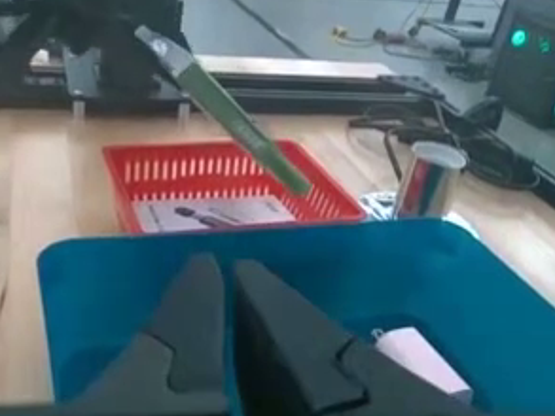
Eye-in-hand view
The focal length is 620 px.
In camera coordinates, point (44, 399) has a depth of 296mm.
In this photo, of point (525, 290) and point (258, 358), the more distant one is point (525, 290).
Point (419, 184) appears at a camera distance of 459mm.
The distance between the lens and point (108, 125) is 576mm.
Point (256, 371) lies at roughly 89mm from the camera.
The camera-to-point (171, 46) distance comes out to 351mm.
